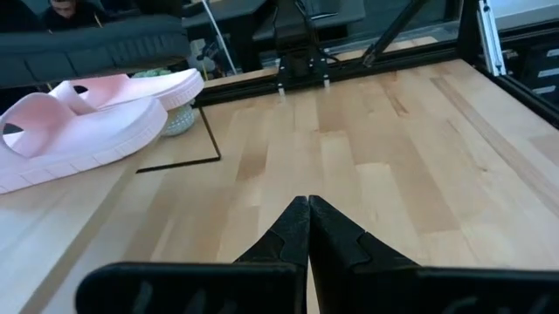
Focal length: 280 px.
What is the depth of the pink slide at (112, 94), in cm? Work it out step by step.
Actual span ≈ 16.8 cm
Opposite edges: (59, 98), (203, 88)
Span in the image = √((203 - 59)² + (98 - 88)²) = 144 px
Distance from the camera = focal length · actual span / span in the image = 280 · 16.8 / 144 = 32.7 cm
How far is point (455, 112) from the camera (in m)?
0.463
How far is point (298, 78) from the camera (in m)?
0.656
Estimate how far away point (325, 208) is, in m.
0.090
